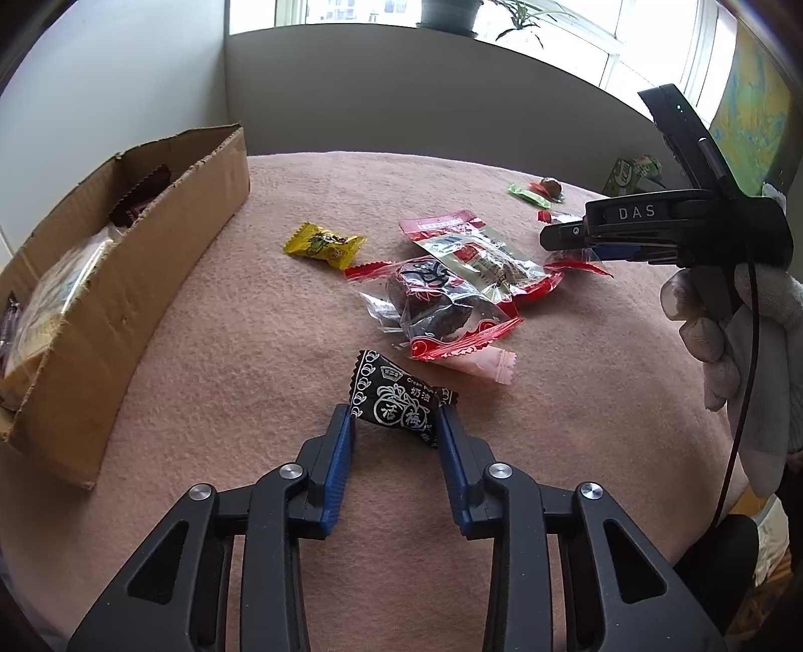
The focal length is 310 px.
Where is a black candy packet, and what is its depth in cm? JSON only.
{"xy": [396, 401], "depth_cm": 11.3}
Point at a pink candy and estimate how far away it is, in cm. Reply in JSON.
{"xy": [492, 363], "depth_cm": 13.6}
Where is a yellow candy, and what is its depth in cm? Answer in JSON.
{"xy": [323, 243], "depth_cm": 17.5}
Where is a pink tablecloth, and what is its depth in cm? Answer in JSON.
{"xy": [226, 351], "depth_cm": 13.2}
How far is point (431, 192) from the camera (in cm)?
24.6
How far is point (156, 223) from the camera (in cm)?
11.1
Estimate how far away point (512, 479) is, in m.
0.073
